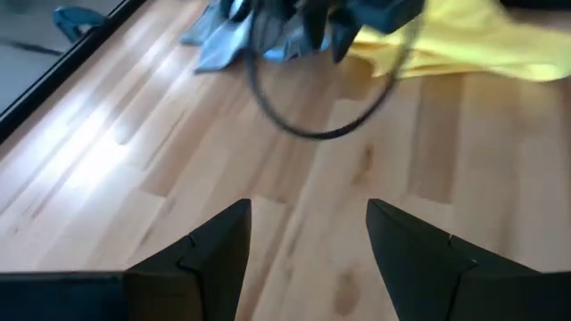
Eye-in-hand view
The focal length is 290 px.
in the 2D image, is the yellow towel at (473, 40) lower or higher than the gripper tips The yellow towel at (473, 40) is higher in the 2D image.
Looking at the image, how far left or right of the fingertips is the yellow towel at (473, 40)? The lateral offset of the yellow towel at (473, 40) from the gripper fingertips is 18.7 centimeters to the right.
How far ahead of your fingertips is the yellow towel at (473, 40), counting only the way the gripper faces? Ignoring sideways offset, the yellow towel at (473, 40) is ahead of the fingertips along the tool axis by 23.5 centimeters.
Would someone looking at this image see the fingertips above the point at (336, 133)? No.
